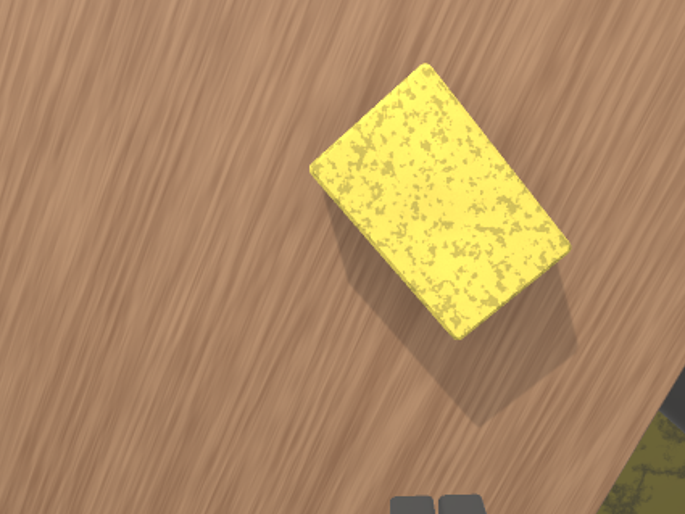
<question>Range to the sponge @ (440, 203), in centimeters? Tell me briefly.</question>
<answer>From where the picture was taken, the sponge @ (440, 203) is about 28.3 centimeters away.</answer>
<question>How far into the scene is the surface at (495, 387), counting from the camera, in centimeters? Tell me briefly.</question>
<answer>The range from the camera to the surface at (495, 387) is 33.4 centimeters.</answer>
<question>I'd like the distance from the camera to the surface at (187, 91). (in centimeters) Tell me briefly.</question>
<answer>The surface at (187, 91) lies at roughly 31.9 centimeters from the camera.</answer>
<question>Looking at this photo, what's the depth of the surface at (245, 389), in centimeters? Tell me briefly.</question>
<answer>From the lens, the surface at (245, 389) is about 34.2 centimeters away.</answer>
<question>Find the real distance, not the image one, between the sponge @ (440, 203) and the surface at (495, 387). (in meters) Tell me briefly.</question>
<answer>The sponge @ (440, 203) and the surface at (495, 387) are 0.120 meters apart.</answer>
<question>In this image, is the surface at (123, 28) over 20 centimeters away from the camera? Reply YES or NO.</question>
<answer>YES</answer>
